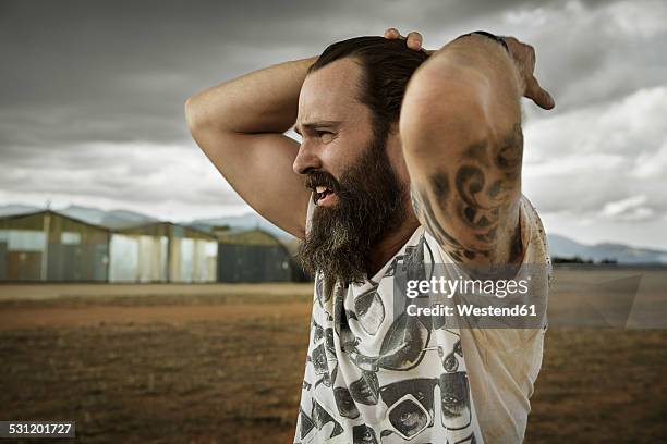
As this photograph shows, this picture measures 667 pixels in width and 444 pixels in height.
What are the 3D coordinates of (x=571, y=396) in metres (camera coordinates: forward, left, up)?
(12.21, -4.42, -3.25)

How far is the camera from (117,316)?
17281 millimetres

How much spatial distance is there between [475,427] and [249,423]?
30.4 feet

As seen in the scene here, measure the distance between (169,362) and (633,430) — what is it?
8.54 meters

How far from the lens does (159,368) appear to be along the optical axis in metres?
13.3

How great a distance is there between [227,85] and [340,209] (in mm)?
715

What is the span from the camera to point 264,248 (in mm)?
21344

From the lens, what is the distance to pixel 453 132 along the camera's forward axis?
2.61ft

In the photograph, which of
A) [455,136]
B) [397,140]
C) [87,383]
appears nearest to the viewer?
[455,136]

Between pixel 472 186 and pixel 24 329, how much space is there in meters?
16.5

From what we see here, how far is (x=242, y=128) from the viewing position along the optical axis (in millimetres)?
1954

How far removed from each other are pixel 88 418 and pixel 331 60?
9614 millimetres

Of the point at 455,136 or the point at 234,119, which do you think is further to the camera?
the point at 234,119

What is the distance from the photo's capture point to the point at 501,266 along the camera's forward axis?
3.31 feet

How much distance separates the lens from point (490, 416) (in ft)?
4.02

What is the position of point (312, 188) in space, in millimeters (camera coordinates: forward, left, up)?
(1532, 50, 77)

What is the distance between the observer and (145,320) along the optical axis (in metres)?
16.9

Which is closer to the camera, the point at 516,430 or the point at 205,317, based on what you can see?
the point at 516,430

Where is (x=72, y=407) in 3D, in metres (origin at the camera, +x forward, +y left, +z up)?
(10.26, 4.07, -2.90)

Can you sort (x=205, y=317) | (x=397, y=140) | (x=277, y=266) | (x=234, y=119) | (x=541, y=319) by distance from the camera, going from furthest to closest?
(x=277, y=266)
(x=205, y=317)
(x=234, y=119)
(x=397, y=140)
(x=541, y=319)

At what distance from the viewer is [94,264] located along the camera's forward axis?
1886 cm

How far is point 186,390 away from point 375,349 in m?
11.3

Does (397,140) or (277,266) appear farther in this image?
(277,266)
